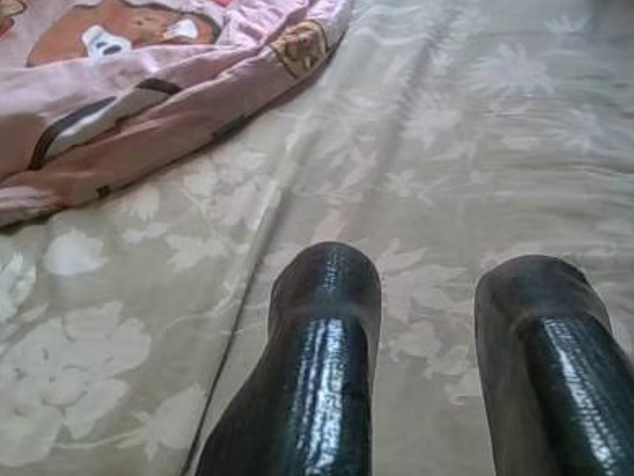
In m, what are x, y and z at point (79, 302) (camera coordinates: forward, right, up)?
(0.472, -0.165, -0.045)

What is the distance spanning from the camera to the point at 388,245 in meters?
0.467

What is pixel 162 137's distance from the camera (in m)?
0.568

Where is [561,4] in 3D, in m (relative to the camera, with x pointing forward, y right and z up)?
(0.690, 0.262, 0.252)

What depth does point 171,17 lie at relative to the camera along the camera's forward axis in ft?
2.470

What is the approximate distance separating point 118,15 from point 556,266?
0.773 metres

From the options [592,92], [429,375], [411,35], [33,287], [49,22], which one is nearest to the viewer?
[429,375]

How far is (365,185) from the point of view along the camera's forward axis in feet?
1.707

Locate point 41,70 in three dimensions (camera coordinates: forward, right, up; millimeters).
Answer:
(595, -239, 145)

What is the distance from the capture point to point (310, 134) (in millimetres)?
581

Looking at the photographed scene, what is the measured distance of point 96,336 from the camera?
445mm

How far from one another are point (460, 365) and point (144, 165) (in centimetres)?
32.3

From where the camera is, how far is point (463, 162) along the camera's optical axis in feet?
1.717

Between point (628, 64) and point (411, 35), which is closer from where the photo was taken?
point (628, 64)

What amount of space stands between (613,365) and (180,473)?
1.100 ft

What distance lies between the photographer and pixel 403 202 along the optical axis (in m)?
0.498

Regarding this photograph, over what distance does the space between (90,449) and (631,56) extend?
1.834ft

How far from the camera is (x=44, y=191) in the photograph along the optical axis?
55.2 cm

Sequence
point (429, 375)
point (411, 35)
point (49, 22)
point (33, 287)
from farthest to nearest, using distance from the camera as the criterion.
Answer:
point (49, 22)
point (411, 35)
point (33, 287)
point (429, 375)

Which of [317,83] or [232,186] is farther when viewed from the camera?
[317,83]

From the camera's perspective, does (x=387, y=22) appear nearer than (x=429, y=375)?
No

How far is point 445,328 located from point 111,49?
49.5 cm

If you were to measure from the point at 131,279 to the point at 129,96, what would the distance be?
6.74 inches
